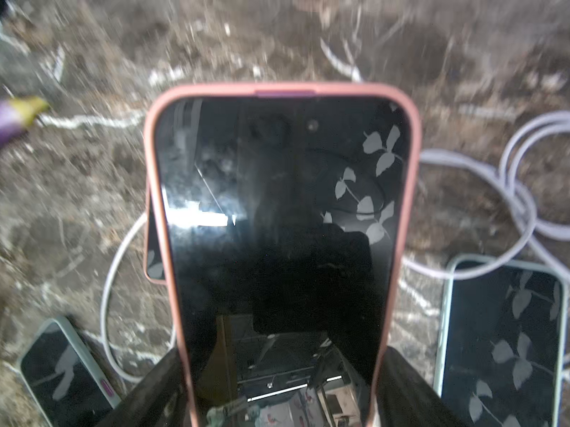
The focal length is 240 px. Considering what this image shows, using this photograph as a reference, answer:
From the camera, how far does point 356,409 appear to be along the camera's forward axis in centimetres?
10.0

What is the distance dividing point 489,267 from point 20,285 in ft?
1.579

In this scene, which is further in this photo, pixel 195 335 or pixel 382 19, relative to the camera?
pixel 382 19

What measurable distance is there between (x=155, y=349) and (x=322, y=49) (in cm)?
32.9

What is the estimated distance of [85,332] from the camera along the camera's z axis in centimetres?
25.8

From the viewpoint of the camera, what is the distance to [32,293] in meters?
0.275

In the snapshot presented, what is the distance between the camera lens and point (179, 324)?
0.284 ft

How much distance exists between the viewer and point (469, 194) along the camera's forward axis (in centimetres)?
20.4

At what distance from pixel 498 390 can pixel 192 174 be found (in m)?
0.249

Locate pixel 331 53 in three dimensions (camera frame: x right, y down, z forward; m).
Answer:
(0.045, -0.146, 0.240)

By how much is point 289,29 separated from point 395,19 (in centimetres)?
10.2

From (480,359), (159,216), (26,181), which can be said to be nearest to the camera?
(159,216)

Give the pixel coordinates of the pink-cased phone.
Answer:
[280, 221]

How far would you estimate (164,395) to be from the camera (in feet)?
0.234

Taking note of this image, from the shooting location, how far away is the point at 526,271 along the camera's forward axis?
184mm

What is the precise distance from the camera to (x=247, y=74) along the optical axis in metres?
0.255

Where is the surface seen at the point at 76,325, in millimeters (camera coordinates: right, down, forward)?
(-235, 118, 260)

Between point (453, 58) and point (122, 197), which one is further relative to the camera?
point (122, 197)
